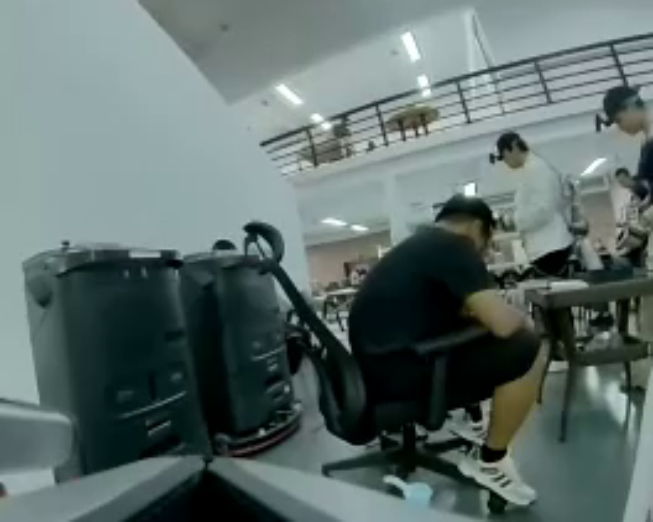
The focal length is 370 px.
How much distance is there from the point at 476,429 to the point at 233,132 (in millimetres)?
3061

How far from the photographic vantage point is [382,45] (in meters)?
6.395

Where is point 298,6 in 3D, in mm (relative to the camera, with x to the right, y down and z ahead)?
(-243, -3990, 5330)

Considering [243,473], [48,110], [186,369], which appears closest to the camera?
[243,473]

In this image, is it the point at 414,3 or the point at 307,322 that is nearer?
the point at 307,322

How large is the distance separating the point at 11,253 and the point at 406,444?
1.424 meters

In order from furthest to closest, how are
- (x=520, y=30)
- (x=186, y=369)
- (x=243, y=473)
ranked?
(x=520, y=30) → (x=186, y=369) → (x=243, y=473)

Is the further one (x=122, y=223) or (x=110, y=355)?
(x=122, y=223)

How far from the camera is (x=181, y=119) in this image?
2618mm

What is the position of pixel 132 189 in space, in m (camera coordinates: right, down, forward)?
(-1.100, -0.436, 1.940)

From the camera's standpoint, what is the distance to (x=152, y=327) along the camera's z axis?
1159 millimetres

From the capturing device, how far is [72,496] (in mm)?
60

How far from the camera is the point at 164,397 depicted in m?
1.148

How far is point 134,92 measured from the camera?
2.160m

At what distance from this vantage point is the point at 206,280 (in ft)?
5.679

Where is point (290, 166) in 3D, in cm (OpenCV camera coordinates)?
(-59.7, -168.6, 663.2)

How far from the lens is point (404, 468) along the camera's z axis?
1.282 metres

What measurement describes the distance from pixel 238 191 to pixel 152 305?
7.126 feet

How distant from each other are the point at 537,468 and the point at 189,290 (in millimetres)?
1706

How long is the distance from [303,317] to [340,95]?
677.3 cm

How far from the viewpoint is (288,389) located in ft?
6.620

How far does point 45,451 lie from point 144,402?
1131 millimetres

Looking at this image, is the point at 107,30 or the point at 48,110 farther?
the point at 107,30
